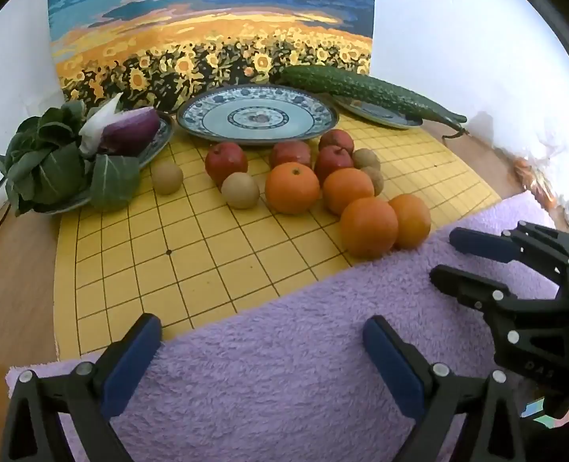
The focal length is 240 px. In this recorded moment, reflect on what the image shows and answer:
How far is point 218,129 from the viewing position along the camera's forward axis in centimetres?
22.8

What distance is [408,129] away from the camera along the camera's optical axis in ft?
0.992

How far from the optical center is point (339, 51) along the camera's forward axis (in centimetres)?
32.3

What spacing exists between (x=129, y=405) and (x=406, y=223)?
0.586ft

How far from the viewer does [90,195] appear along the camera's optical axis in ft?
0.436

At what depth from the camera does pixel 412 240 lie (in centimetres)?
13.9

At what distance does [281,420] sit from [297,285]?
71mm

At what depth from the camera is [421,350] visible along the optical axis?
10.2 cm

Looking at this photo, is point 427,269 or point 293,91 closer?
point 427,269

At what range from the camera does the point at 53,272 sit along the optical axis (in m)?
0.114

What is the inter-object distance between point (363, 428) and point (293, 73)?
0.365 meters

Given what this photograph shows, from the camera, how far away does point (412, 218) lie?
5.39 inches

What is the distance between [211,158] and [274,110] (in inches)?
5.95

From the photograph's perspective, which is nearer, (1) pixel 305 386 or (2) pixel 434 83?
(1) pixel 305 386

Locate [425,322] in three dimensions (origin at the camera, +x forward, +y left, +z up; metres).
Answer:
(0.113, -0.080, -0.049)

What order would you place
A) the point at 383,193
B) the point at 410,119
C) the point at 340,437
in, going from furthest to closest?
the point at 410,119 → the point at 383,193 → the point at 340,437

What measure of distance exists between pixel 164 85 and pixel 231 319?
303 millimetres

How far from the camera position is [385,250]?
0.134 meters

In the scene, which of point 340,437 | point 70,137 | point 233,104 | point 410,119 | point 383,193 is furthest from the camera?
point 410,119

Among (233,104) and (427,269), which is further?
(233,104)

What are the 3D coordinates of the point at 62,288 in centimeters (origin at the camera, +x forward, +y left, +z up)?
(10.7, 14.6, -3.6)

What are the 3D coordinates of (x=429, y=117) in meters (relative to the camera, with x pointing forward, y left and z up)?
(0.292, -0.222, 0.173)

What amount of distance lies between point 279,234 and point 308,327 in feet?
0.208
